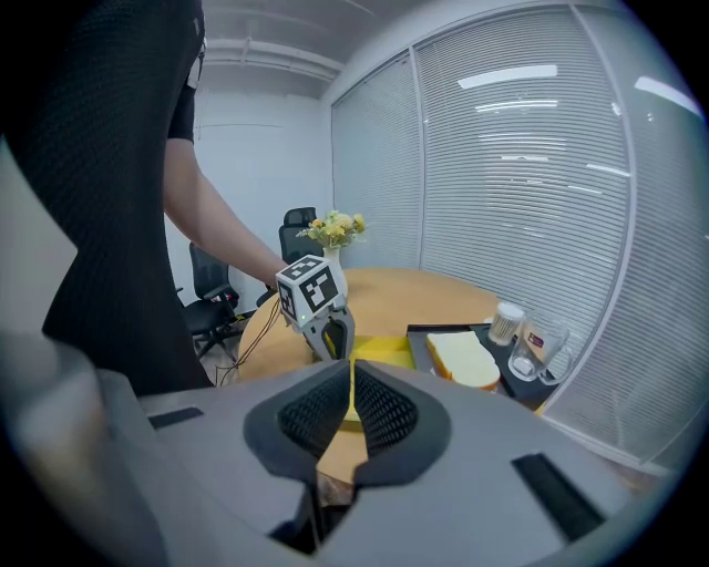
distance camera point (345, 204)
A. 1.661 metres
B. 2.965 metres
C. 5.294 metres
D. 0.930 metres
A. 1.661 metres
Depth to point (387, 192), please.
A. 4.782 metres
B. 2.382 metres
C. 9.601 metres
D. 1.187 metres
D. 1.187 metres
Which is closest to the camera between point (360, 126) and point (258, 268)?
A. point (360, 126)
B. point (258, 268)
B. point (258, 268)
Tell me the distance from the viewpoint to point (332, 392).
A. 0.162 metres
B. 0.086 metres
B. 0.086 metres
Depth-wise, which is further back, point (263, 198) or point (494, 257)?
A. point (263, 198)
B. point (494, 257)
A. point (263, 198)
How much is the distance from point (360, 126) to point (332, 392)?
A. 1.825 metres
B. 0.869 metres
A. 1.825 metres
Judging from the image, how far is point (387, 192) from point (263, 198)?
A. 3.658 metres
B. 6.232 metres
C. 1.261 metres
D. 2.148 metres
C. 1.261 metres
